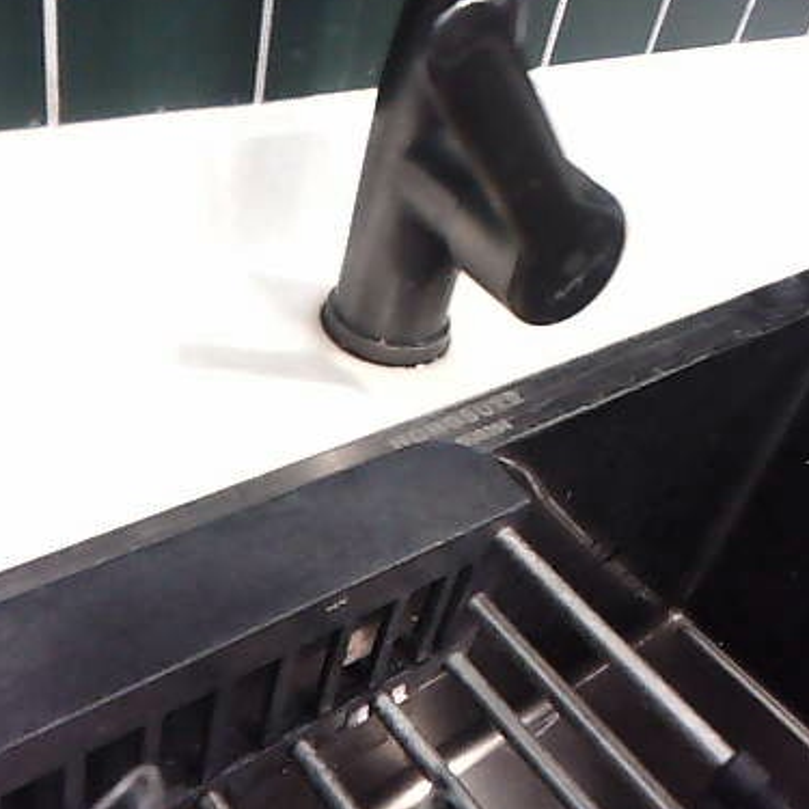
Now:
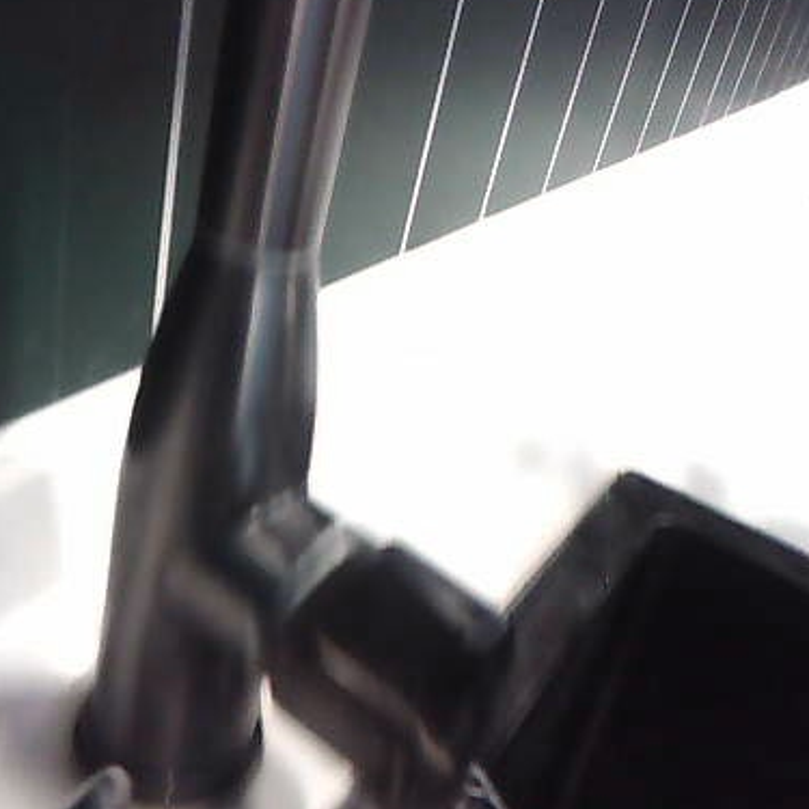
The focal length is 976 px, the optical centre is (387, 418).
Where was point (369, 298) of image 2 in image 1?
[608, 80]
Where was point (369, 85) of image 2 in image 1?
out of view
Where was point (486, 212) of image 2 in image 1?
[740, 33]
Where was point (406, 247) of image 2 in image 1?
[650, 51]
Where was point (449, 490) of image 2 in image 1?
[646, 250]
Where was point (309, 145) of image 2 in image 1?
out of view
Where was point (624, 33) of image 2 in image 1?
out of view
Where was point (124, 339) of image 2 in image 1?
hidden
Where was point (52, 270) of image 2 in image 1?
out of view
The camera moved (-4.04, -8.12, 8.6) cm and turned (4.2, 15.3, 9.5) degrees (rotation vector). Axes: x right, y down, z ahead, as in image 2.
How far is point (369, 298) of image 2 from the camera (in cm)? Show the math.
Match in image 1: (608, 80)
Lens distortion: small
Without the rotation = (608, 80) rotated by (-4.2, -15.3, -9.5) degrees = (292, 154)
Shift in y = 154 - 298 = -144 px
Pixels from centre = 154 - 418 = -264 px
Depth = (focal length * move down - pixels from centre * move ahead) / shift = (976 * (-8.12) - (-264) * 8.6) / (-144) = (-7925.12 - (-2270.4)) / (-144) = -5654.72 / (-144) = 39.3 cm
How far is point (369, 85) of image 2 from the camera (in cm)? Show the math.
Match in image 1: out of view, so can't triangulate
Depth ≈ 34.3 cm
